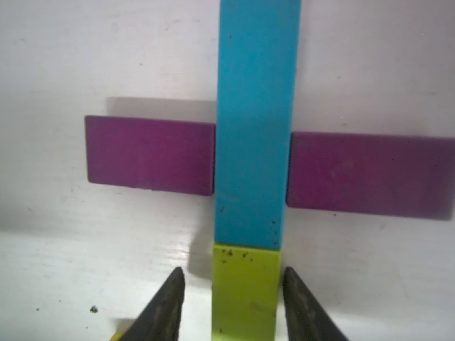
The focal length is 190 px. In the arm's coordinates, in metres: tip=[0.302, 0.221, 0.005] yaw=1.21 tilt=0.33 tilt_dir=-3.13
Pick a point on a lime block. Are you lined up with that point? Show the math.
Lime block: at (245, 292)
Spot straight below the gripper: (230, 278)
Offset right in the image ≈ 0.008 m
Offset up in the image ≈ 0.006 m (measured parallel to the ground, though from here the point appears below the landing spot)
Image right, in the arm's axes = (cos(yaw), sin(yaw)) = (cos(1.21), sin(1.21)) = (0.353, 0.936)
Image up, in the arm's axes = (-sin(yaw), cos(yaw)) = (-0.936, 0.353)
Move = offset right × image right + offset up × image up = 0.008 × (0.353, 0.936) + 0.006 × (-0.936, 0.353) = (-0.003, 0.010) m
New position = tip + move = (0.302, 0.221) + (-0.003, 0.010) = (0.299, 0.231) m
Distance to move = √((-0.003)² + 0.010²) = 0.010 m
Lined up (within 0.02 m)? 0.010 < 0.02, so yes
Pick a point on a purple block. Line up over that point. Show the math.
Purple block: at (150, 155)
Spot straight below the gripper: (230, 278)
Offset right in the image ≈ -0.030 m
Offset up in the image ≈ 0.058 m
Image right, in the arm's axes = (cos(yaw), sin(yaw)) = (cos(1.21), sin(1.21)) = (0.353, 0.936)
Image up, in the arm's axes = (-sin(yaw), cos(yaw)) = (-0.936, 0.353)
Move = offset right × image right + offset up × image up = -0.030 × (0.353, 0.936) + 0.058 × (-0.936, 0.353) = (-0.065, -0.008) m
New position = tip + move = (0.302, 0.221) + (-0.065, -0.008) = (0.237, 0.213) m
Distance to move = √((-0.065)² + (-0.008)²) = 0.065 m
Lined up to begin with (within 0.02 m)? 0.065 ≥ 0.02, so no
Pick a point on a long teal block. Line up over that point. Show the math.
Long teal block: at (255, 118)
Spot straight below the gripper: (230, 278)
Offset right in the image ≈ 0.011 m
Offset up in the image ≈ 0.071 m
Image right, in the arm's axes = (cos(yaw), sin(yaw)) = (cos(1.21), sin(1.21)) = (0.353, 0.936)
Image up, in the arm's axes = (-sin(yaw), cos(yaw)) = (-0.936, 0.353)
Move = offset right × image right + offset up × image up = 0.011 × (0.353, 0.936) + 0.071 × (-0.936, 0.353) = (-0.063, 0.035) m
New position = tip + move = (0.302, 0.221) + (-0.063, 0.035) = (0.239, 0.256) m
Distance to move = √((-0.063)² + 0.035²) = 0.072 m
Lined up to begin with (within 0.02 m)? 0.072 ≥ 0.02, so no
